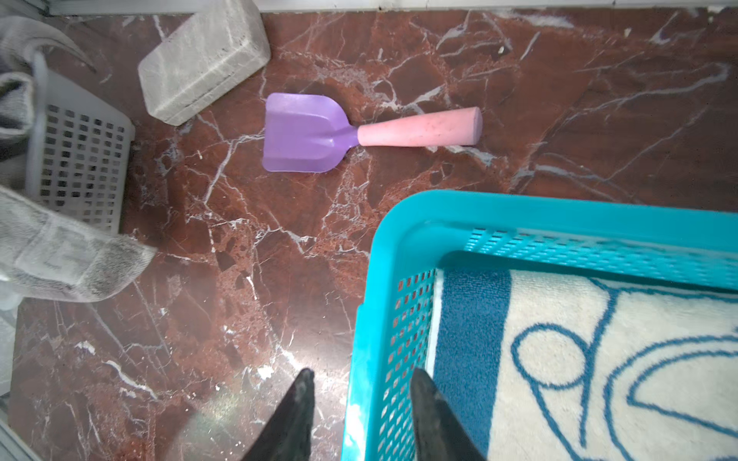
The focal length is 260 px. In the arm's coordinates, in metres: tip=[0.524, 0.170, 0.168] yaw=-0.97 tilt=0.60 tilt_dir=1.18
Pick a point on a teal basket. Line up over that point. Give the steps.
Teal basket: at (559, 211)
Where the gripper would land: (389, 331)
Error right in the picture ≈ 0.077 m
Error up in the picture ≈ 0.060 m
Picture right, in the arm's axes = (cos(yaw), sin(yaw)) = (cos(-0.97), sin(-0.97)) = (0.565, -0.825)
Picture up, in the arm's axes = (-sin(yaw), cos(yaw)) = (0.825, 0.565)
Move = error right × picture right + error up × picture up = 0.077 × (0.565, -0.825) + 0.060 × (0.825, 0.565) = (0.093, -0.030) m
New position = tip + move = (0.524, 0.170) + (0.093, -0.030) = (0.617, 0.140) m
Distance to move = √(0.093² + (-0.030)²) = 0.098 m
Lined up already (within 0.02 m)? 0.098 ≥ 0.02, so no
